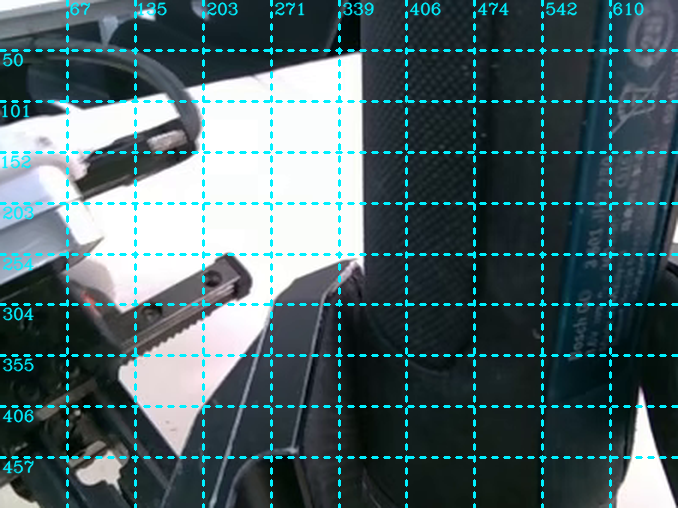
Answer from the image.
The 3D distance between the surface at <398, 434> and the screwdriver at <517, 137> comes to 4.1 centimeters.
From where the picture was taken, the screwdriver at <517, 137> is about 6.0 centimeters away.
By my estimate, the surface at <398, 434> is 8.2 centimeters from the camera.
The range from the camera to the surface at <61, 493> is 15.7 centimeters.
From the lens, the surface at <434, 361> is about 7.4 centimeters away.
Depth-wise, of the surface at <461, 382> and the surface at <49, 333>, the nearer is the surface at <461, 382>.
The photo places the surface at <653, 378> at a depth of 8.0 centimeters.
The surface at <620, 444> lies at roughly 8.3 centimeters from the camera.
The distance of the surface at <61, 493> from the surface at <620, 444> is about 12.7 centimeters.
